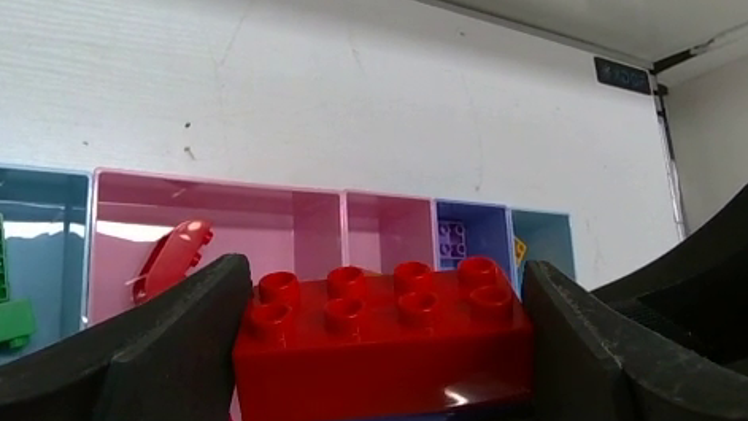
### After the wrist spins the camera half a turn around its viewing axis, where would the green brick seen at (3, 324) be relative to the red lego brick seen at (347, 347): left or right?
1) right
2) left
1

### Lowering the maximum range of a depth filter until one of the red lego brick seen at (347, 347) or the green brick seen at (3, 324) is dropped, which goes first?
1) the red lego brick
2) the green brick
2

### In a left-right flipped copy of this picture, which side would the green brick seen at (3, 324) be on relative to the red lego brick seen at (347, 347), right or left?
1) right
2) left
1

